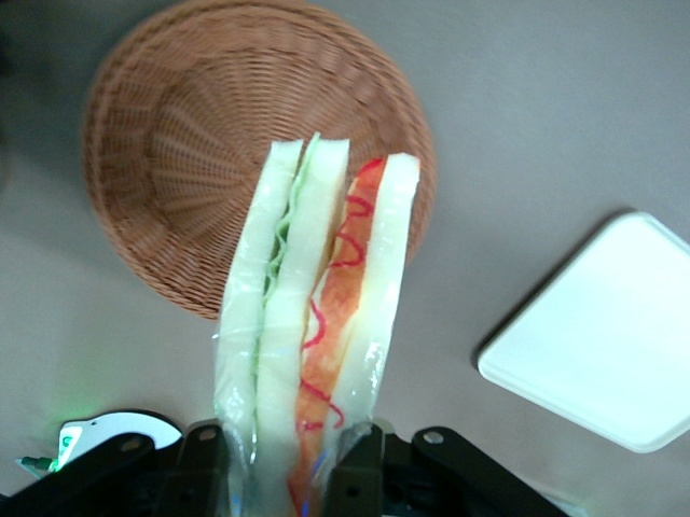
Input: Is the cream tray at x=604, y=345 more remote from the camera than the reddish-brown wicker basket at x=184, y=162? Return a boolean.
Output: True
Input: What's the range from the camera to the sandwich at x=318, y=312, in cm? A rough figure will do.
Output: 12 cm.
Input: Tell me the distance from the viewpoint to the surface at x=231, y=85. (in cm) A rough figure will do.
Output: 35 cm.
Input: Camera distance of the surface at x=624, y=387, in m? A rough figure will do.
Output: 0.58 m.
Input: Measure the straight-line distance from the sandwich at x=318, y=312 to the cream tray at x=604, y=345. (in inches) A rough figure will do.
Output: 21 in.
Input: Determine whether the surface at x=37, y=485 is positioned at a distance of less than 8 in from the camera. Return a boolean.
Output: True
